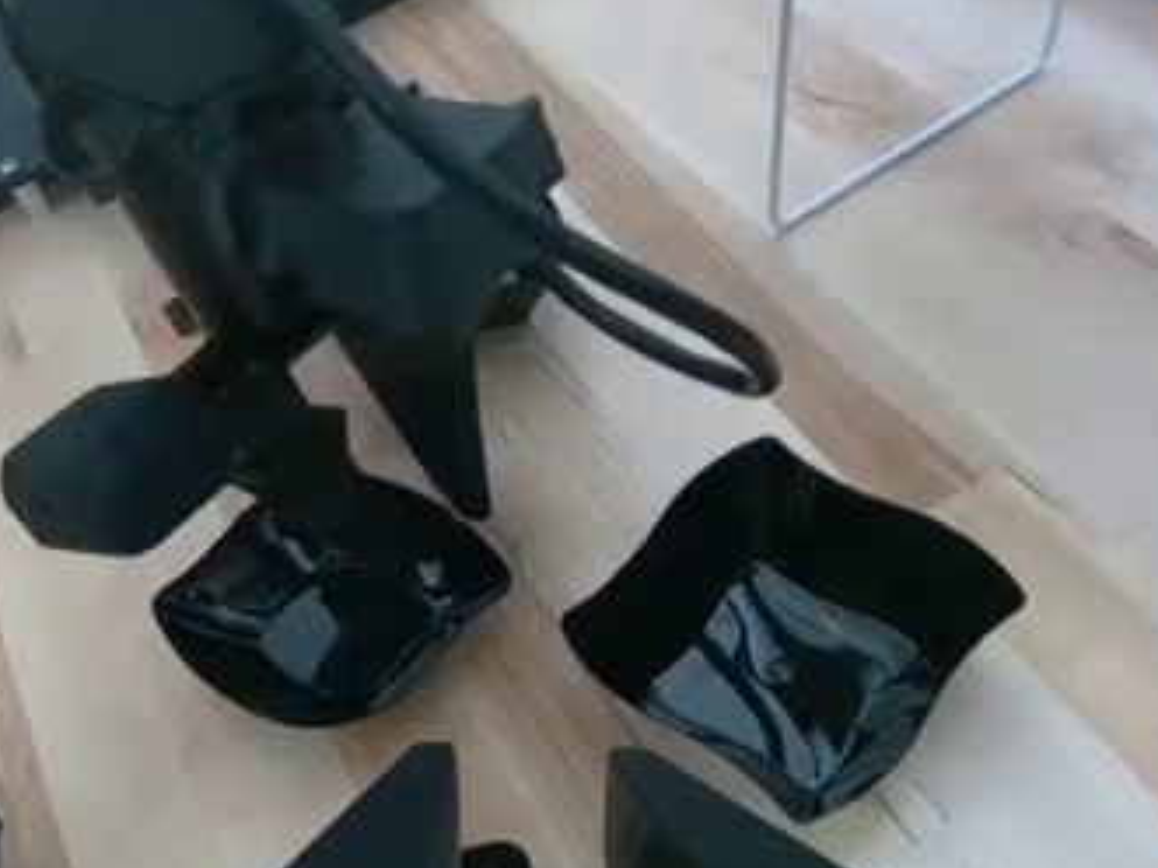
Input: Hey, can you tell me if the glossy black teardrop-shaped mini plate at pixel [799, 607] is wider than 19 cm?
1) Yes
2) No
Output: 2
Input: Picture the camera frozen in place: which way must the glossy black teardrop-shaped mini plate at pixel [799, 607] move to reach the horizontal centre of the image?
1) left
2) right
Output: 1
